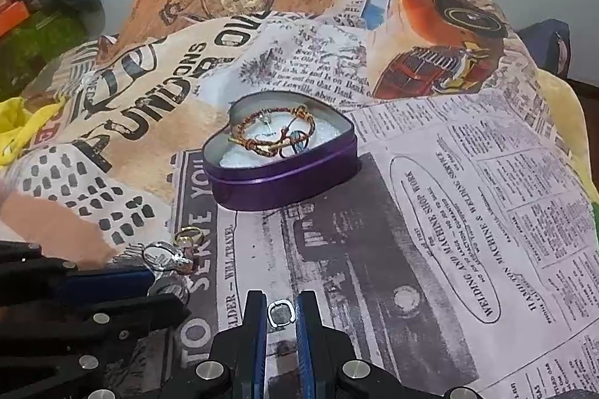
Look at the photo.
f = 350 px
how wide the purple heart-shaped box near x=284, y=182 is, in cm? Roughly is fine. 10
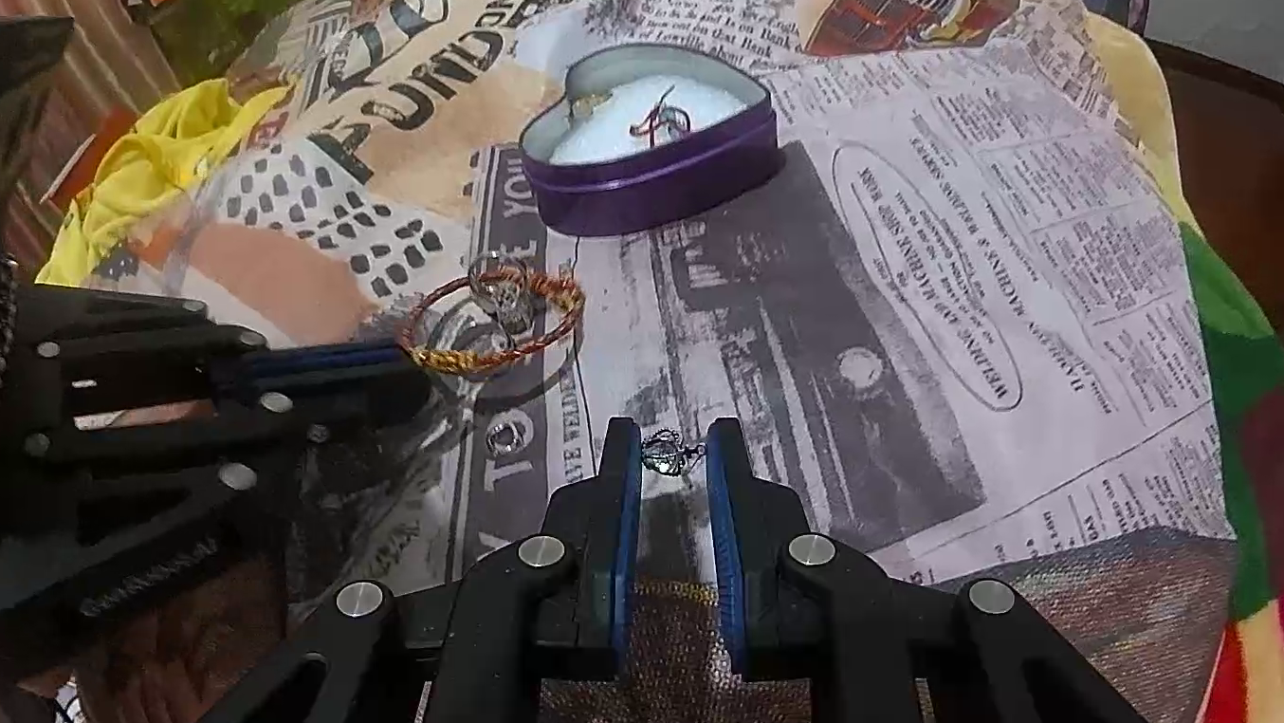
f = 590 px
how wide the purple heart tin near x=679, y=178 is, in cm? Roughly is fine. 10
